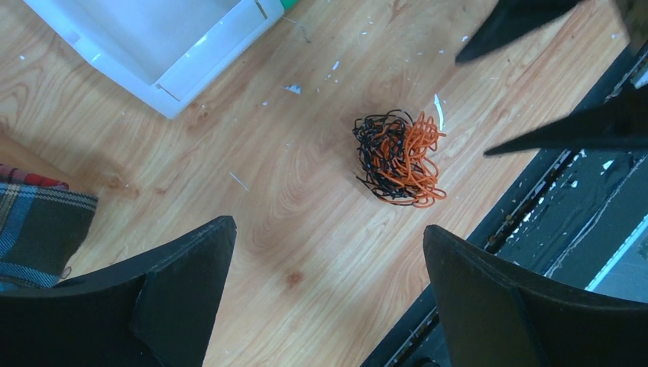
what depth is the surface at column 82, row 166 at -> About 10.5 inches.
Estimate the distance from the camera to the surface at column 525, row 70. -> About 12.6 inches.
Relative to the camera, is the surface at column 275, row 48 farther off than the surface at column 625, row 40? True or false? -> False.
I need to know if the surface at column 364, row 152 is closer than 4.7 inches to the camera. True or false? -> False.
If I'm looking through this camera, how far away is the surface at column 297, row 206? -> About 11.9 inches.
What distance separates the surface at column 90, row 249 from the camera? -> About 10.9 inches.
